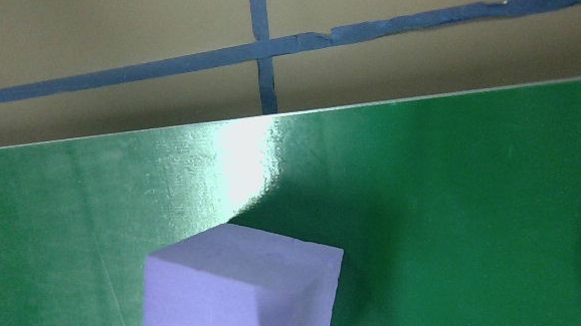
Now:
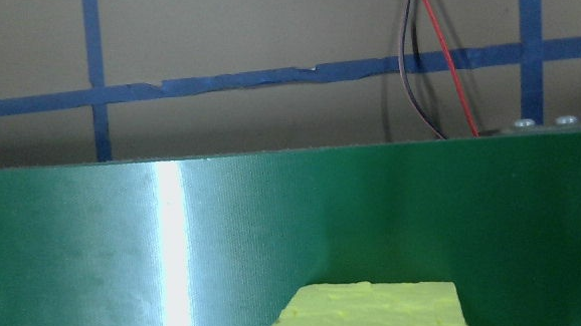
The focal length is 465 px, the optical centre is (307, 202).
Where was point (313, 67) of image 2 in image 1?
[504, 1]
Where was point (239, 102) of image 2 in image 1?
[417, 45]
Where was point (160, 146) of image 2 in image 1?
[329, 98]
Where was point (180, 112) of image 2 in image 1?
[351, 61]
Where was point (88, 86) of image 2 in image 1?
[253, 40]
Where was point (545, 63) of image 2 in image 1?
out of view
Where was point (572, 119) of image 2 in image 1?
out of view
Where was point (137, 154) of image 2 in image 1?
[304, 108]
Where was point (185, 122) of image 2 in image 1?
[356, 71]
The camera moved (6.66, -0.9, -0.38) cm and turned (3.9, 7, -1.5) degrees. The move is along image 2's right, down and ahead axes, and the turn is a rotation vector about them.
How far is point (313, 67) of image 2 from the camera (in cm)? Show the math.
Same point in image 1: (504, 1)
Lens distortion: small
Corrected for the turn = (504, 1) rotated by (-3.9, -7, 1.5) degrees = (440, 49)
Disparity in x = 440 - 313 = 127 px
Pixels from centre = 440 - 307 = 133 px
Depth = (focal length · move right - pixels from centre · move ahead) / disparity = (465 · 6.66 - 133 · (-0.38)) / 127 = (3096.9 - (-50.54)) / 127 = 3147.44 / 127 = 24.8 cm
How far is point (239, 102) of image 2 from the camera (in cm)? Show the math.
Same point in image 1: (417, 45)
Lens distortion: small
Corrected for the turn = (417, 45) rotated by (-3.9, -7, 1.5) degrees = (360, 85)
Disparity in x = 360 - 239 = 121 px
Pixels from centre = 360 - 307 = 53 px
Depth = (focal length · move right - pixels from centre · move ahead) / disparity = (465 · 6.66 - 53 · (-0.38)) / 121 = (3096.9 - (-20.14)) / 121 = 3117.04 / 121 = 25.8 cm
